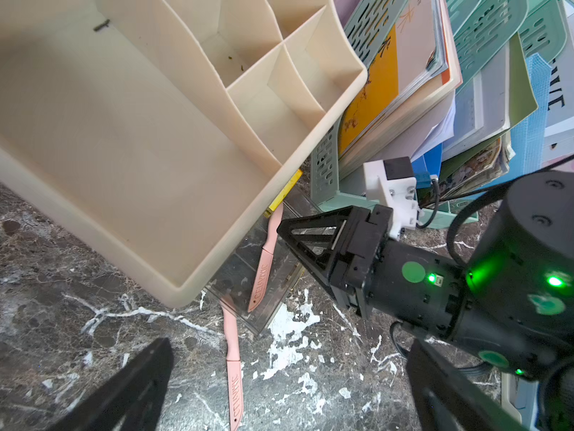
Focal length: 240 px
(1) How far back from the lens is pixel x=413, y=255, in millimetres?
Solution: 175 mm
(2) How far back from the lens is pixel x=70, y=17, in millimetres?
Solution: 137 mm
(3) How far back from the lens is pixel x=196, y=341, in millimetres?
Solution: 334 mm
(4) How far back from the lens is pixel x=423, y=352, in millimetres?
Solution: 84 mm
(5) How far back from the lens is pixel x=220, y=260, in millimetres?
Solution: 124 mm
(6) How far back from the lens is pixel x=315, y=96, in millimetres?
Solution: 195 mm
